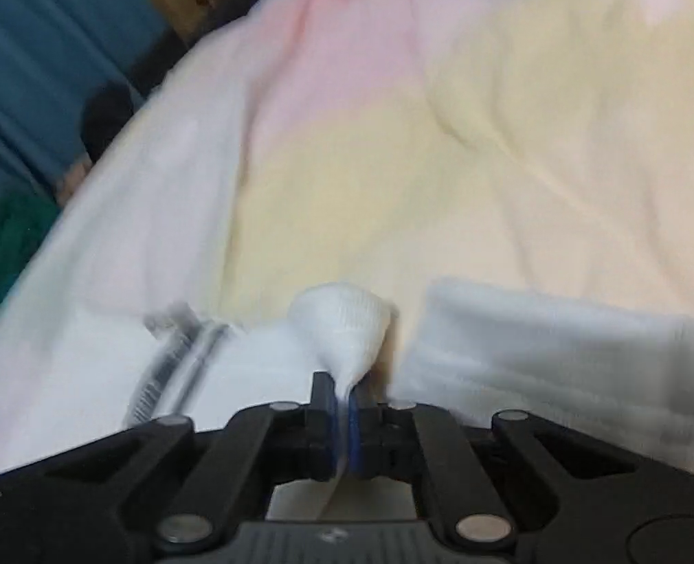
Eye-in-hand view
distance from the surface at (x=103, y=75) to the surface at (x=110, y=58) - 6 cm
depth to the surface at (x=249, y=55) - 44 cm
deeper object, the surface at (x=16, y=25) vs the surface at (x=644, y=58) - the surface at (x=16, y=25)
the surface at (x=538, y=439) z distance from camera - 8 cm
